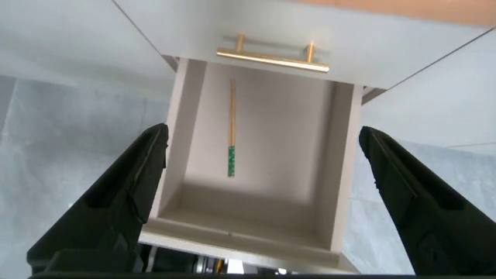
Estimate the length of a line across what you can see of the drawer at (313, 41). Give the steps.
Real size: about 37.9 cm
Edges: (129, 18), (439, 58)
Apparent size = sqrt((439 - 129)^2 + (58 - 18)^2) = 313 px
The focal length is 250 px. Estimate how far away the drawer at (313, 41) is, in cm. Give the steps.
Depth = focal length * real size / apparent size = 250 * 37.9 / 313 = 30.3 cm
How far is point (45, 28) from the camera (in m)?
0.353
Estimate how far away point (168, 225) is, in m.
0.449
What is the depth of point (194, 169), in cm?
59.9
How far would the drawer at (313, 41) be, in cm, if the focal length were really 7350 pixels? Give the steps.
Depth = focal length * real size / apparent size = 7350 * 37.9 / 313 = 890.0 cm
